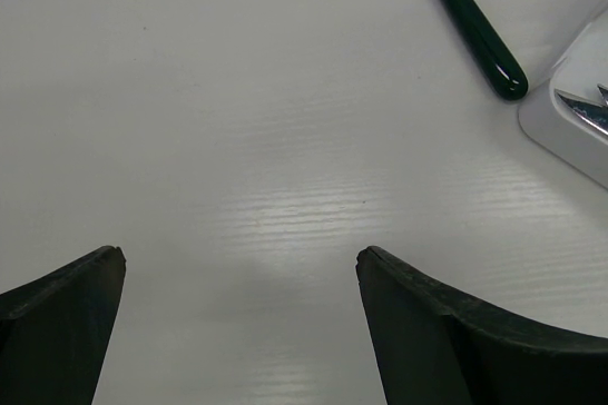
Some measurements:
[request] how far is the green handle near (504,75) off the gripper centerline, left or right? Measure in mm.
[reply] Something like 133 millimetres right.
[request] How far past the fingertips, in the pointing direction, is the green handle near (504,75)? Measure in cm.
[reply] I'd say 10.7 centimetres.
